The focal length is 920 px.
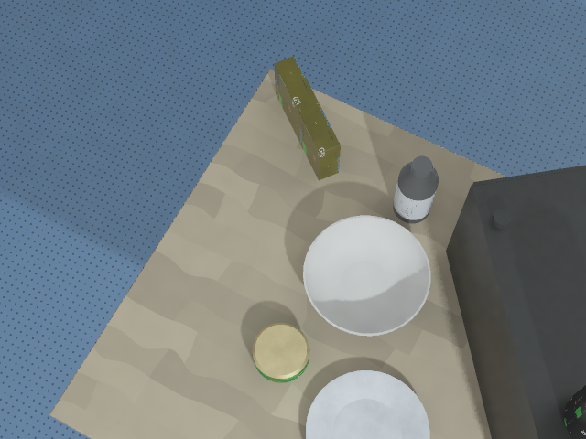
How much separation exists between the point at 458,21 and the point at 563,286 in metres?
1.478

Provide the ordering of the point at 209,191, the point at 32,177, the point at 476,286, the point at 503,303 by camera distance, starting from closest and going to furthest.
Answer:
the point at 503,303 → the point at 476,286 → the point at 209,191 → the point at 32,177

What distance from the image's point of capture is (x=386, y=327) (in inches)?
54.20

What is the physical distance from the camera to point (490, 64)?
96.50 inches

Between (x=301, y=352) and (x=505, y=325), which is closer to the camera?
(x=505, y=325)

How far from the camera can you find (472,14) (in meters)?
2.515

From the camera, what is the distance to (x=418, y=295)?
4.574 feet

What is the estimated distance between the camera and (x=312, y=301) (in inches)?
54.03

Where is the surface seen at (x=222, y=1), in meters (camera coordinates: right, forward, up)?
(-0.196, 2.542, 0.603)

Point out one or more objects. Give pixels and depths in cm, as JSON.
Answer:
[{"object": "can", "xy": [281, 352], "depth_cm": 135.6}, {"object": "box", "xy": [307, 118], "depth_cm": 143.9}]

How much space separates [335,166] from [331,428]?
0.415m

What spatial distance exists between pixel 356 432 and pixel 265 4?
1.509 meters

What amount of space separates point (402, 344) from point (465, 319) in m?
0.102

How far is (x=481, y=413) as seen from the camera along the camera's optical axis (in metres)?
1.352

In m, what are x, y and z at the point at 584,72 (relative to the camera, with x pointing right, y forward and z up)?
(0.772, 2.437, 0.389)

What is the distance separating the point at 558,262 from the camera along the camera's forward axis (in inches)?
46.59

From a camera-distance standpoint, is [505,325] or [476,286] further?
[476,286]

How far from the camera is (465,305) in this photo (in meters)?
1.374
